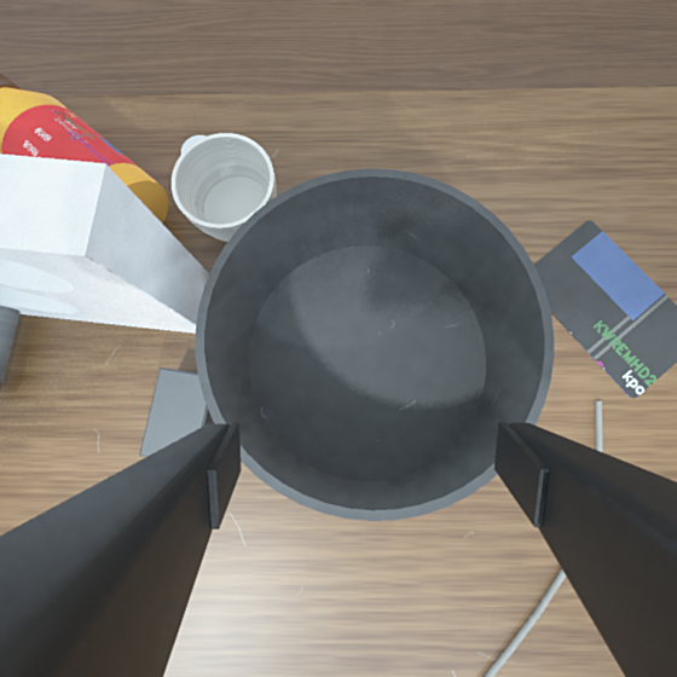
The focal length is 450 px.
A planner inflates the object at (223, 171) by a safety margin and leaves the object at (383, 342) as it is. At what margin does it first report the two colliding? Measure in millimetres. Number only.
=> 17
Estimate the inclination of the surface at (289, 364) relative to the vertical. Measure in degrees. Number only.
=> 90
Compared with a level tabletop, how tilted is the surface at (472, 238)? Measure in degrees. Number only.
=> 89
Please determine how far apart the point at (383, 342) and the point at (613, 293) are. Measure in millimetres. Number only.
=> 127
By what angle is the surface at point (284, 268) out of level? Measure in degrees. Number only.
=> 86
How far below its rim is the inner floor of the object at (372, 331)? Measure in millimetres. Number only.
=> 68
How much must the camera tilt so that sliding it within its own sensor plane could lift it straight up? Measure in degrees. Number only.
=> 79
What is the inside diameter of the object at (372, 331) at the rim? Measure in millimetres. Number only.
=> 128
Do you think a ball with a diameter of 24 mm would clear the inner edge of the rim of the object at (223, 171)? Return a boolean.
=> true
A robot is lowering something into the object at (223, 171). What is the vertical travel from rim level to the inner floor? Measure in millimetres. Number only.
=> 29
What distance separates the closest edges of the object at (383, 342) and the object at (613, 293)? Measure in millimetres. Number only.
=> 29
